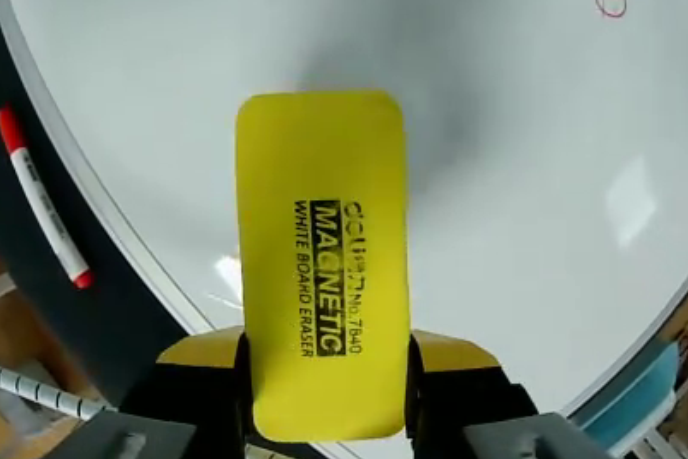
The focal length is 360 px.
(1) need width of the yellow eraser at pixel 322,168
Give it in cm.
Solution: around 4.1 centimeters
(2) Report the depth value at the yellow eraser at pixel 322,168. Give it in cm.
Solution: around 8.9 centimeters
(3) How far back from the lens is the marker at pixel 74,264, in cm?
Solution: around 18.9 centimeters
